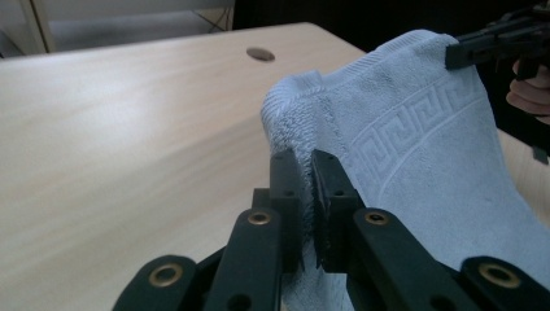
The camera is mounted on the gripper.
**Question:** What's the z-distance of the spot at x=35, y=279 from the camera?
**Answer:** 17.2 centimetres

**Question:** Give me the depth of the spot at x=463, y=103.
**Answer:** 27.8 centimetres

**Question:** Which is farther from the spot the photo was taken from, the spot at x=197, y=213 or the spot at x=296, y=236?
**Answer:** the spot at x=197, y=213

